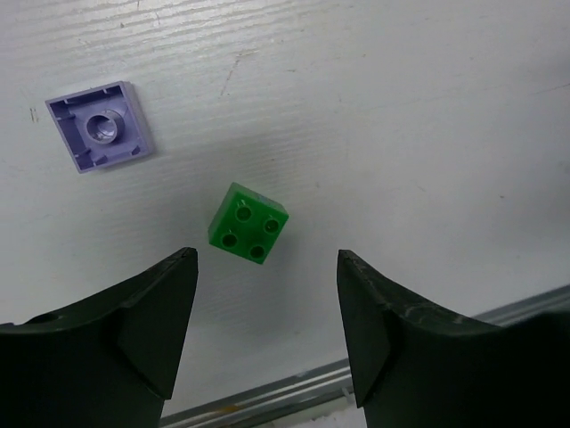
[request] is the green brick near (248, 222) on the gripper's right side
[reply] no
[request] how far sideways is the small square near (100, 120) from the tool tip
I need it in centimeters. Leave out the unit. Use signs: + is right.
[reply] -7.3
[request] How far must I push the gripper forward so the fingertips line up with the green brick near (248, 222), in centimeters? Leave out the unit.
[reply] 3.0
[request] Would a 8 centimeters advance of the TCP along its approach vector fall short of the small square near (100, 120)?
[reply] no
